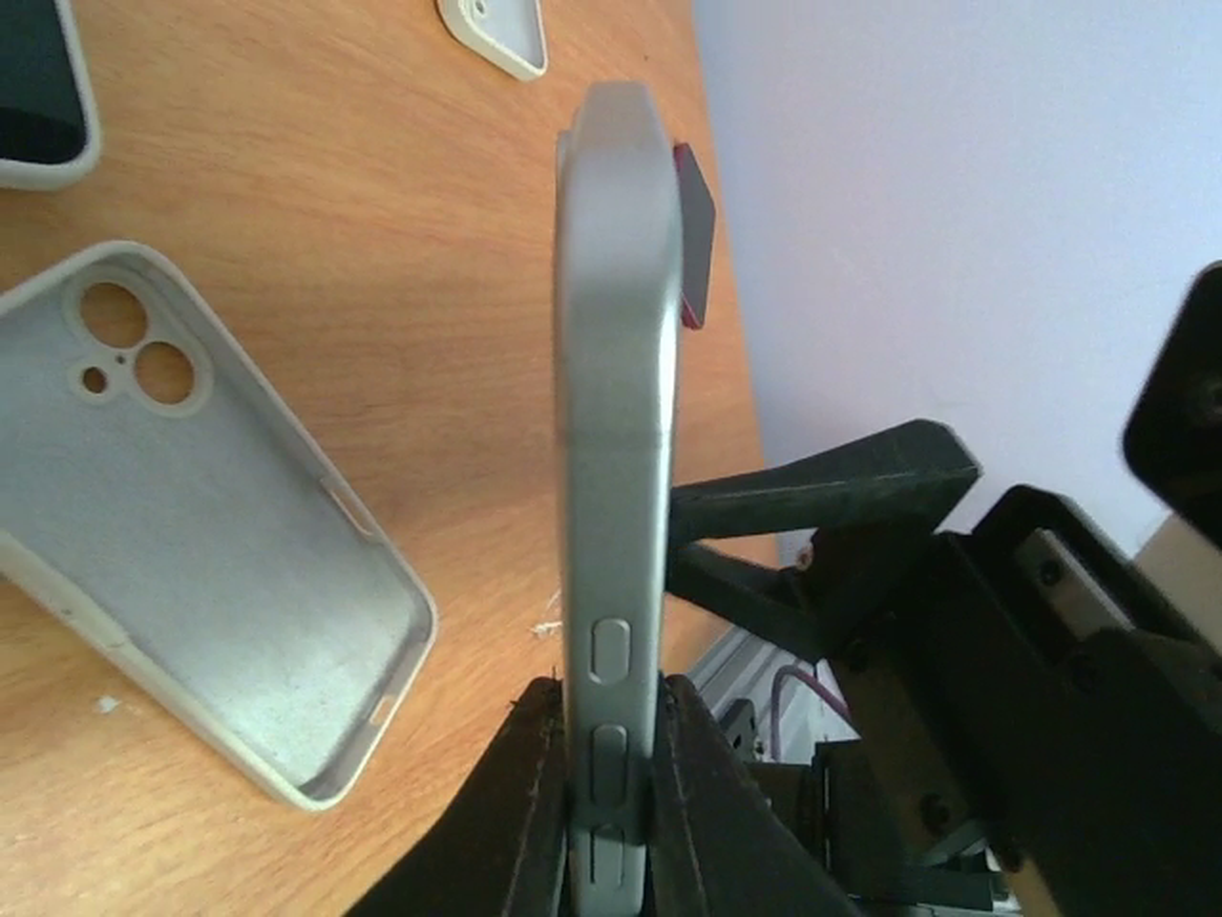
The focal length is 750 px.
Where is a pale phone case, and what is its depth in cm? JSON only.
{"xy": [191, 556], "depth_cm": 19.0}
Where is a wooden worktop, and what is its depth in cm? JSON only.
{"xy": [401, 230], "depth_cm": 28.2}
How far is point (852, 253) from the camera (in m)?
0.655
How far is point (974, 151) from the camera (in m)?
0.610
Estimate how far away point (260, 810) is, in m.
0.201
